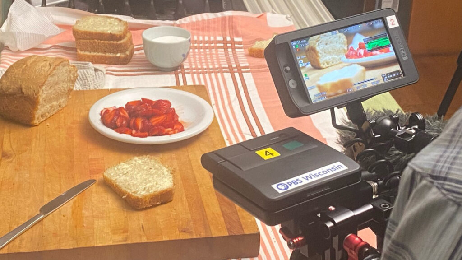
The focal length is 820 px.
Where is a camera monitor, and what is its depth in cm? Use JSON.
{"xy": [339, 62], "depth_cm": 103.4}
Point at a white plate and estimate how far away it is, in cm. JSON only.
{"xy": [178, 100], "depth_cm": 158.2}
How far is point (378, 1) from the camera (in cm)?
233.7
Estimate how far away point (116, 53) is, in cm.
187.2
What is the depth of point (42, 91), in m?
1.517
